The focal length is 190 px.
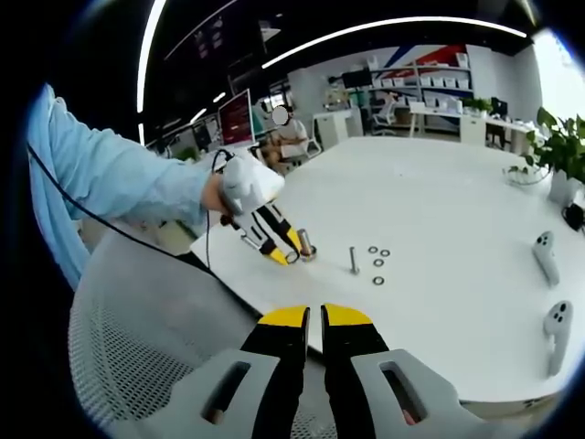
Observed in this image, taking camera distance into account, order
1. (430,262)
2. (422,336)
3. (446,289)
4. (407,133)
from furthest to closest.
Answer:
(407,133)
(430,262)
(446,289)
(422,336)

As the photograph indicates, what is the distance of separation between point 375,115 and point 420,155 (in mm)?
3739

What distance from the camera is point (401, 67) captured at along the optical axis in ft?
11.124

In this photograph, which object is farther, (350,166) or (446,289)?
(350,166)

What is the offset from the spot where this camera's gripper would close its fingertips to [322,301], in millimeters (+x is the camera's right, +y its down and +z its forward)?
(17, 81, 174)

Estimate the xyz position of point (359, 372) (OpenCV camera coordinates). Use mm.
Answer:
(17, 49, 46)

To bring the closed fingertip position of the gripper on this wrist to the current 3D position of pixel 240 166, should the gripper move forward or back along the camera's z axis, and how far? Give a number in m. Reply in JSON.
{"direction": "forward", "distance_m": 0.090}

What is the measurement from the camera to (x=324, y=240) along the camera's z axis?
0.433 metres

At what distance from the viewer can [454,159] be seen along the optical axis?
0.622 metres

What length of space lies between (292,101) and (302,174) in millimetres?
4927

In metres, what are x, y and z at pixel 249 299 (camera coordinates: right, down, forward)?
(-0.106, 0.153, 0.338)

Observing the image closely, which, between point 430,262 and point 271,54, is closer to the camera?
point 430,262

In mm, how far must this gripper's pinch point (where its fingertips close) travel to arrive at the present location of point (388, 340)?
176

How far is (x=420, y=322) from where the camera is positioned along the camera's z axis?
0.217 meters

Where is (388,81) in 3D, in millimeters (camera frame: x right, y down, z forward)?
(2230, -3673, 3872)

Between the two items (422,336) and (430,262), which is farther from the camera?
(430,262)

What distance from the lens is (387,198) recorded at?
50.7cm

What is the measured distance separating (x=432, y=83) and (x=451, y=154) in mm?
4520

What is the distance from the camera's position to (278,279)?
36.8cm

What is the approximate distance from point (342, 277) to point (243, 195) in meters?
0.221

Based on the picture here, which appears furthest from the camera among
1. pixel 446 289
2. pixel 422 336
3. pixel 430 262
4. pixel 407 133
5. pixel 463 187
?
pixel 407 133

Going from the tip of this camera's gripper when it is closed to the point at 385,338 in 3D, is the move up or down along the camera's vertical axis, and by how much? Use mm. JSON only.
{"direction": "down", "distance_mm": 112}

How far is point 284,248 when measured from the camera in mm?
445

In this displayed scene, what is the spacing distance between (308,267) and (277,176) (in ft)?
0.648

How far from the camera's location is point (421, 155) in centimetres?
71.6

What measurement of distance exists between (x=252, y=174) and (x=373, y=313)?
0.858 ft

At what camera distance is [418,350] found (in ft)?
0.601
